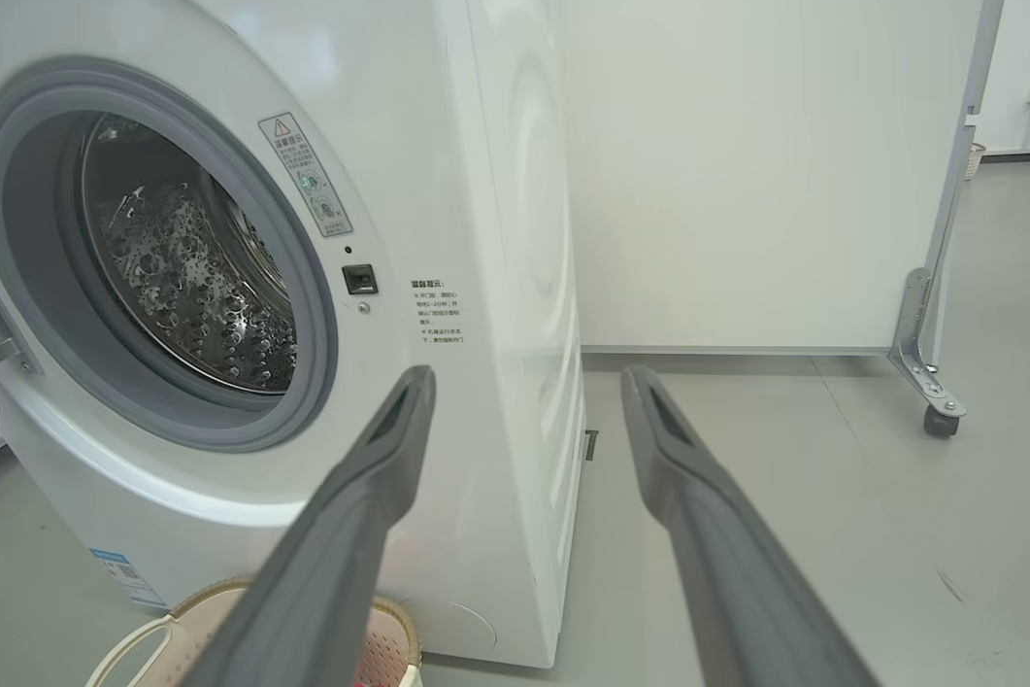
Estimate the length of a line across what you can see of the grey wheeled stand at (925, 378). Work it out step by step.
True size ≈ 26.1 cm
Opposite edges: (904, 290), (940, 436)
Size in the image = √((940 − 904)² + (436 − 290)²) = 150 px
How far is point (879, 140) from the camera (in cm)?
71.9
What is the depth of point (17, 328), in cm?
44.1
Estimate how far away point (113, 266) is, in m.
0.499
